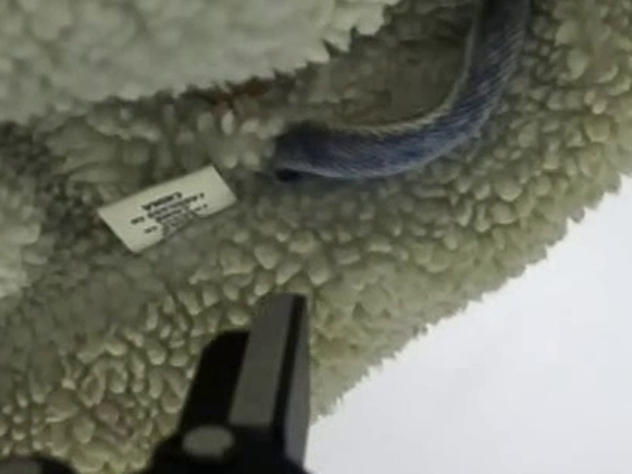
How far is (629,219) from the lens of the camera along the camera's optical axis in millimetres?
309

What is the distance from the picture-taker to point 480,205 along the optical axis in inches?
8.61

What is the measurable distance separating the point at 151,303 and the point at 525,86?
0.298ft

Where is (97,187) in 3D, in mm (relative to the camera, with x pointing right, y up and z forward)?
(-45, 11, 224)

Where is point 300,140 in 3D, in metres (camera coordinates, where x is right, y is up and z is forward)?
(-0.003, 0.020, 0.216)

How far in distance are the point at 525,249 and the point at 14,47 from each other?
136mm

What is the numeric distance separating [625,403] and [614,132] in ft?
0.540

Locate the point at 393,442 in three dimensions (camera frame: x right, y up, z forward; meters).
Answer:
(0.025, -0.065, 0.338)

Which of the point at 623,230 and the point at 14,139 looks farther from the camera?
the point at 623,230

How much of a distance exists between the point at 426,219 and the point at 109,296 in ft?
0.228

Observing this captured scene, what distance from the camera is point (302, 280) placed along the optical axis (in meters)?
0.221

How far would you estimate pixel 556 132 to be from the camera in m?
0.216

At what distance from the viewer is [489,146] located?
217 millimetres

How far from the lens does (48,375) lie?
22.5 centimetres

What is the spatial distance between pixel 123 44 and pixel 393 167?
0.286 ft

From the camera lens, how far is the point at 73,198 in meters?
0.225

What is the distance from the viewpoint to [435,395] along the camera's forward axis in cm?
33.2

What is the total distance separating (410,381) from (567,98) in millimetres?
135

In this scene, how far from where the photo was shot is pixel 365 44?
0.215m
